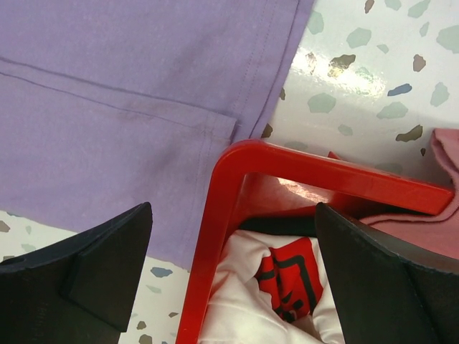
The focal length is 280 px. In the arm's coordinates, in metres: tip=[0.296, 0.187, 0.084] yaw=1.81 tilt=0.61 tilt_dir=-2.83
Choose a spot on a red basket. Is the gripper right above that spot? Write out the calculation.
Red basket: pixel (229, 186)
Going straight down, the gripper lands at: (232, 210)
Offset right in the picture ≈ -0.001 m
Offset up in the picture ≈ 0.015 m
Picture right, in the arm's axes = (cos(yaw), sin(yaw)) = (cos(1.81), sin(1.81)) = (-0.237, 0.972)
Picture up, in the arm's axes = (-sin(yaw), cos(yaw)) = (-0.972, -0.237)
Move = offset right × picture right + offset up × picture up = -0.001 × (-0.237, 0.972) + 0.015 × (-0.972, -0.237) = (-0.014, -0.005) m
Target = tip + move = (0.296, 0.187) + (-0.014, -0.005) = (0.282, 0.182) m
Length of the move = √((-0.014)² + (-0.005)²) = 0.015 m
Lined up (within 0.02 m)? 0.015 < 0.02, so yes
